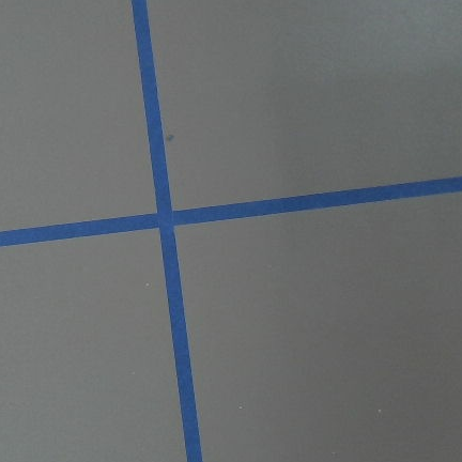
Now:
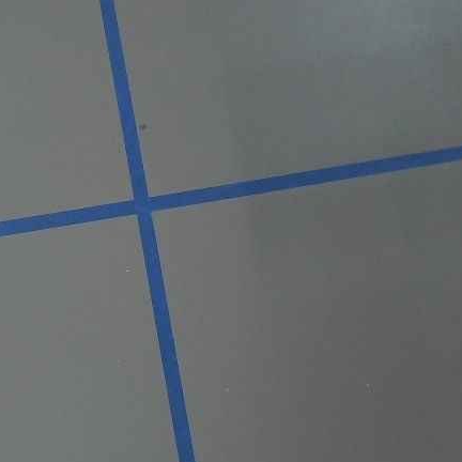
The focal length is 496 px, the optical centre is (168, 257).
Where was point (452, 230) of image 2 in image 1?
out of view
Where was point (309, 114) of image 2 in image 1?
[342, 132]
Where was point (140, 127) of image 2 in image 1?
[167, 138]
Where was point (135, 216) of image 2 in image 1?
[157, 230]
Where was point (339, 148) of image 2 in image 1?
[371, 168]
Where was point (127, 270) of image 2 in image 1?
[147, 283]
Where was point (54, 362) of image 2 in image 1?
[71, 370]
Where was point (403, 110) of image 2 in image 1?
[441, 132]
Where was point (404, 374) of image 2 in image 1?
[418, 403]
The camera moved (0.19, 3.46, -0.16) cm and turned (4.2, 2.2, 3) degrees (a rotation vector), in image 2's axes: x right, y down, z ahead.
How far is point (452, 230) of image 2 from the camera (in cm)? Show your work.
Match in image 1: out of view, so can't triangulate
Estimated depth: about 34.3 cm
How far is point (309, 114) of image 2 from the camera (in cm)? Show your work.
Match in image 1: (342, 132)
Lens distortion: small
Corrected for the turn = (342, 132) rotated by (-4.2, -2.2, -3) degrees = (313, 163)
Parallax in y = 163 - 114 = 49 px
Pixels from centre = 163 - 257 = -94 px
Depth = (focal length * move down - pixels from centre * move ahead) / parallax = (496 * 3.46 - (-94) * (-0.16)) / 49 = (1716.16 - 15.04) / 49 = 1701.12 / 49 = 34.7 cm
